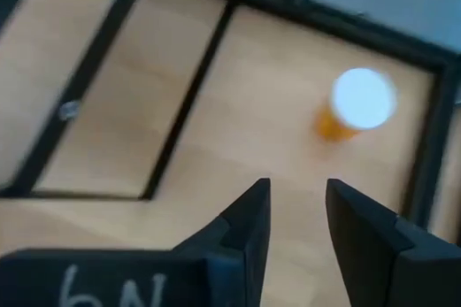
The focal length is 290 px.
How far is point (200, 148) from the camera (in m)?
0.255
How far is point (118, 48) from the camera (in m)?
0.269
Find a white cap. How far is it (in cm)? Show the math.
Position in the image: (363, 98)
Opposite edges: (331, 99), (395, 99)
Apparent span = 395 - 331 = 64 px
Physical span ≈ 4.7 cm
Distance = focal length * physical span / apparent span = 290 * 4.7 / 64 = 21.3 cm
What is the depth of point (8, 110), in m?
0.251
